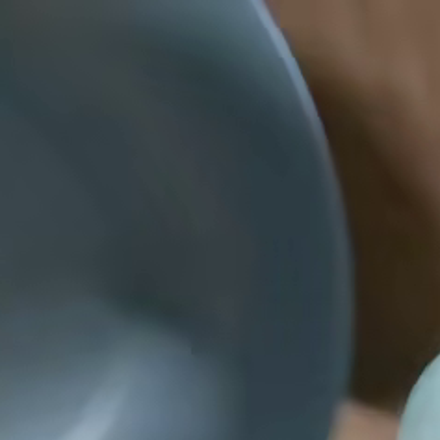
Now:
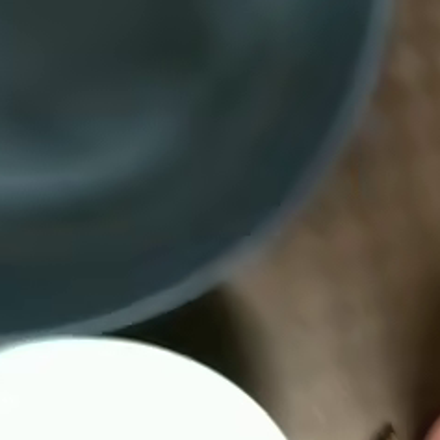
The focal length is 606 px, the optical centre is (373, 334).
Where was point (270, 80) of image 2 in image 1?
[211, 380]
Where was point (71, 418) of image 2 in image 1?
out of view
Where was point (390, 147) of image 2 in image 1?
[364, 413]
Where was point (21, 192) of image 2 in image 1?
out of view
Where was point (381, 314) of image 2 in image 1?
out of view
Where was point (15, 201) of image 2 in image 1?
out of view
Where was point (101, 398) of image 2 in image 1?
out of view
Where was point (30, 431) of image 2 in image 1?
out of view
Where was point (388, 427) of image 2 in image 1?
out of view
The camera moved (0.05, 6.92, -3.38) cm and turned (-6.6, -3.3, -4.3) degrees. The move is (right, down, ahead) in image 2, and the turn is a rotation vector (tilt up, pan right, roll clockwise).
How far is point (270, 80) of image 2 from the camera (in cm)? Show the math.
In image 1: (211, 380)
Lens distortion: small
With the camera's turn undone = (211, 380) rotated by (6.6, 3.3, 4.3) degrees = (248, 299)
Shift in y = 299 - 80 = 219 px
Pixels from centre = 299 - 334 = -35 px
Depth = (focal length * move down - pixels from centre * move ahead) / shift = (606 * 6.92 - (-35) * (-3.38)) / 219 = (4193.52 - 118.3) / 219 = 4075.22 / 219 = 18.6 cm
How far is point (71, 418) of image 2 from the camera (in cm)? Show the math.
In image 1: out of view, so can't triangulate
Depth: about 18.2 cm
